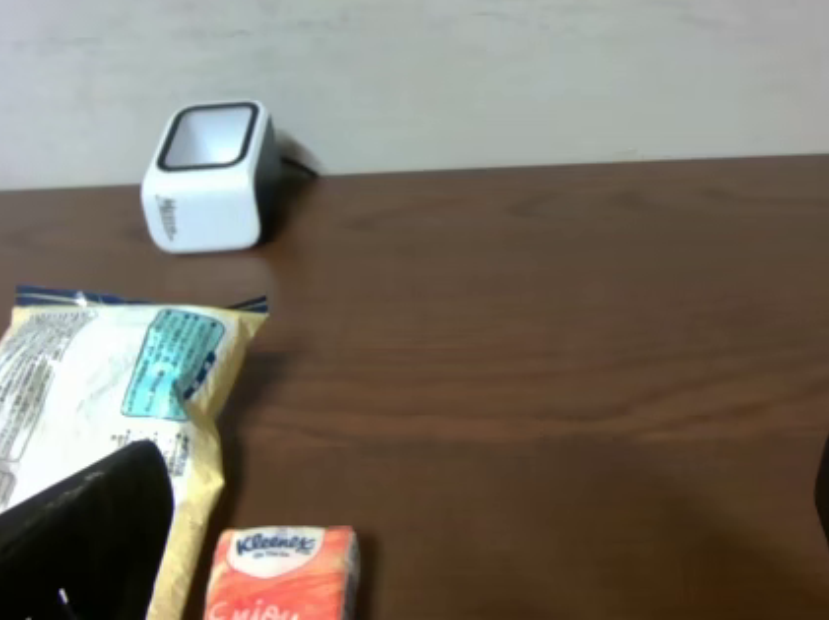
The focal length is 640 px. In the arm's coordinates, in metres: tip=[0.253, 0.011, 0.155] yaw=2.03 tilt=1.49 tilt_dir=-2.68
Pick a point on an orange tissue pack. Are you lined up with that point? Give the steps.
Orange tissue pack: at (282, 567)
Where the gripper would land if lowered vertically: below the image
Error right in the image ≈ -0.080 m
Error up in the image ≈ 0.079 m
Image right, in the arm's axes = (cos(yaw), sin(yaw)) = (cos(2.03), sin(2.03)) = (-0.443, 0.896)
Image up, in the arm's axes = (-sin(yaw), cos(yaw)) = (-0.896, -0.443)
Move = error right × image right + error up × image up = -0.080 × (-0.443, 0.896) + 0.079 × (-0.896, -0.443) = (-0.035, -0.107) m
Goal = tip + move = (0.253, 0.011) + (-0.035, -0.107) = (0.218, -0.096) m
Length of the move = √((-0.035)² + (-0.107)²) = 0.113 m
Lined up (within 0.02 m)? 0.113 ≥ 0.02, so no
